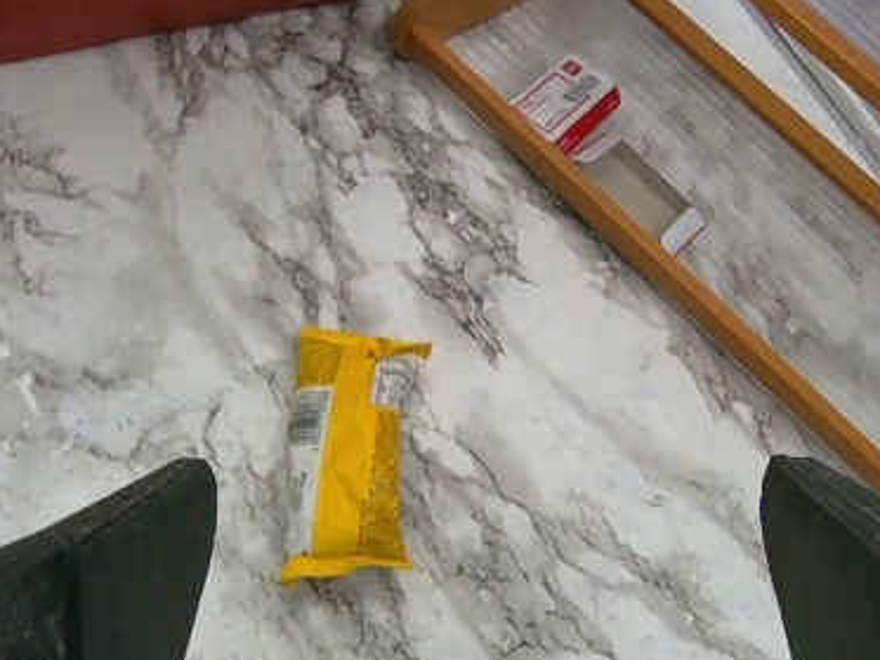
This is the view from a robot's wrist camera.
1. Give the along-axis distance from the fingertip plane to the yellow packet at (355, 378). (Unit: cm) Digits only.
17.4
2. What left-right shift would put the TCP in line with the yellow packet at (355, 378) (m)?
0.067 to the left
